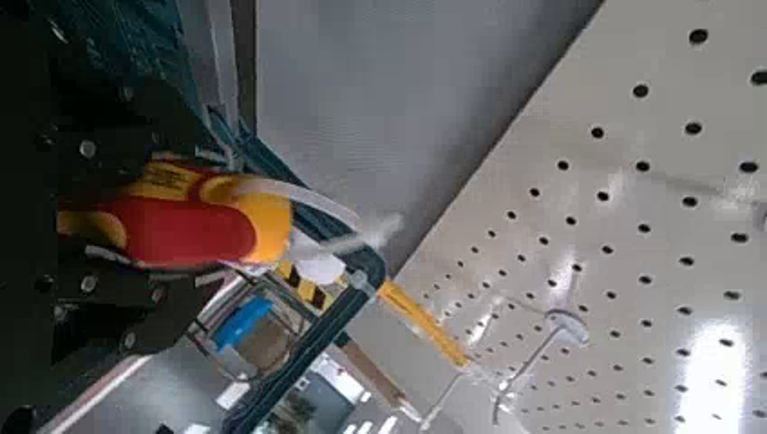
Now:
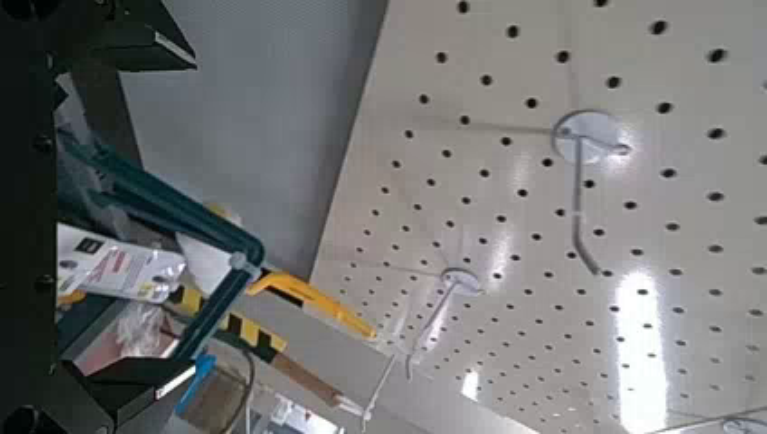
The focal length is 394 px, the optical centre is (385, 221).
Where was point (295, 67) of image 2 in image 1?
[443, 63]
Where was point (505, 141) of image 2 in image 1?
[688, 201]
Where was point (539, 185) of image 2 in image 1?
[716, 258]
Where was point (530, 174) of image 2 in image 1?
[708, 244]
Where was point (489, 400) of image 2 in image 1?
out of view
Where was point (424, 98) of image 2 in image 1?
[598, 132]
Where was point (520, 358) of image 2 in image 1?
[607, 418]
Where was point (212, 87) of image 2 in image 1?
[345, 67]
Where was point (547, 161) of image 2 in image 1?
[739, 236]
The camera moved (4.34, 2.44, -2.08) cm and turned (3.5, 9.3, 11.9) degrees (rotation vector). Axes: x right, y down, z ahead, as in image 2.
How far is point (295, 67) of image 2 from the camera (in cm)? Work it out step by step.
In image 1: (443, 63)
Lens distortion: small
Corrected for the turn = (443, 63) rotated by (-3.5, -9.3, -11.9) degrees = (348, 89)
Disparity in x = 348 - 295 = 53 px
Pixels from centre = 348 - 385 = -37 px
Depth = (focal length * move right - pixels from centre * move ahead) / disparity = (394 * 4.34 - (-37) * (-2.08)) / 53 = (1709.96 - 76.96) / 53 = 1633 / 53 = 30.8 cm
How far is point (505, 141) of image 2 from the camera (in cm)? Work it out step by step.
In image 1: (688, 201)
Lens distortion: small
Corrected for the turn = (688, 201) rotated by (-3.5, -9.3, -11.9) degrees = (589, 176)
Disparity in x = 589 - 505 = 84 px
Pixels from centre = 589 - 385 = 204 px
Depth = (focal length * move right - pixels from centre * move ahead) / disparity = (394 * 4.34 - 204 * (-2.08)) / 84 = (1709.96 - (-424.32)) / 84 = 2134.28 / 84 = 25.4 cm
